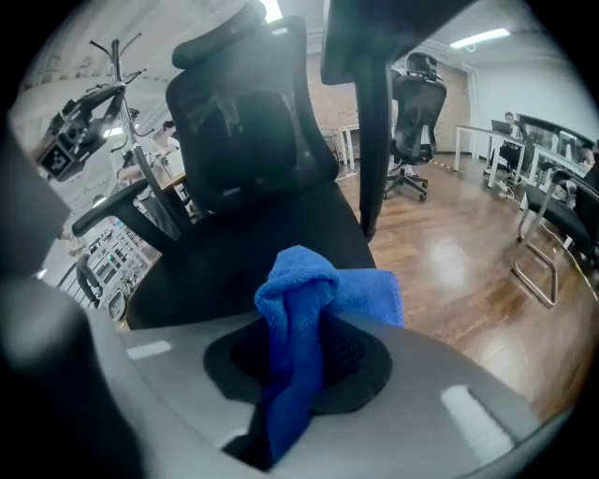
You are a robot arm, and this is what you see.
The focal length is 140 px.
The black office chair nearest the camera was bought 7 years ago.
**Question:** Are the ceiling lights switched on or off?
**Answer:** The ceiling lights are switched on.

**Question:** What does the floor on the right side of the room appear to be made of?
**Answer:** Wood or wood-look planks

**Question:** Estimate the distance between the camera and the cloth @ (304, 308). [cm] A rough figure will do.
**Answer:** Approx. 8 cm

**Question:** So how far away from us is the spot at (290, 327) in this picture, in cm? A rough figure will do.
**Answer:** Approx. 8 cm

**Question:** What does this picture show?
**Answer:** A fisheye view of an office with a wooden floor, office chairs, desks and a few people, with a blue cloth in the foreground.

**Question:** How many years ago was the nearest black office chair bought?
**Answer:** 7 years ago

